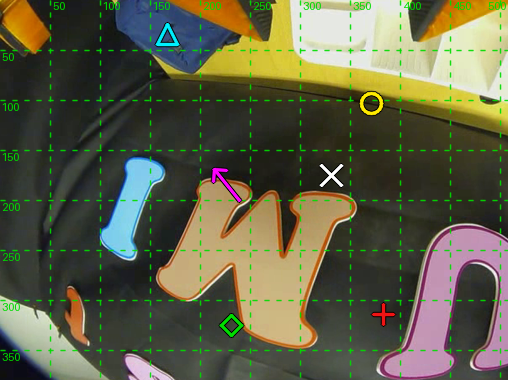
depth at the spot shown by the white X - 47 centimetres.
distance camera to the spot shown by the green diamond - 41 centimetres.
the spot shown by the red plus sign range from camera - 33 centimetres.
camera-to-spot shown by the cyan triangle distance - 48 centimetres.
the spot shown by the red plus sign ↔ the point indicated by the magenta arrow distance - 43 centimetres.
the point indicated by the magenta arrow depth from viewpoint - 56 centimetres.
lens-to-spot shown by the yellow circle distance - 60 centimetres.
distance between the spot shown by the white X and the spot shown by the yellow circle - 29 centimetres.
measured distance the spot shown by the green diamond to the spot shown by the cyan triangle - 66 centimetres.
